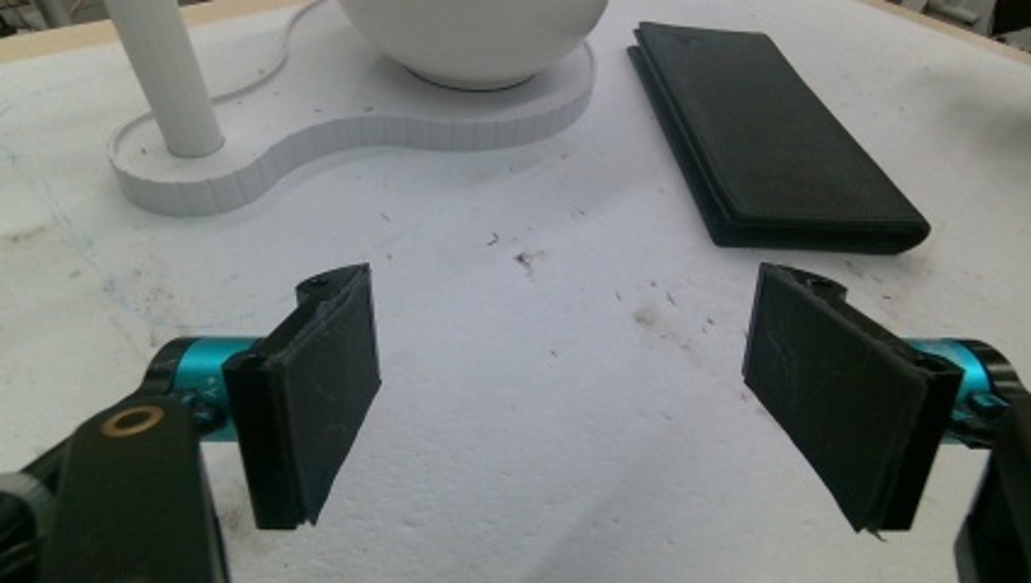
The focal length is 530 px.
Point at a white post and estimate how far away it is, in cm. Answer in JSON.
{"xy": [190, 134], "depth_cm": 19.7}
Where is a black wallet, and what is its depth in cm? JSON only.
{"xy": [793, 190], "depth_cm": 22.9}
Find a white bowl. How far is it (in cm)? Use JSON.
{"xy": [475, 44], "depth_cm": 22.1}
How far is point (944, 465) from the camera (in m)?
0.17
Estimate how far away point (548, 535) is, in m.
0.14
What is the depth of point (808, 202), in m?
0.22
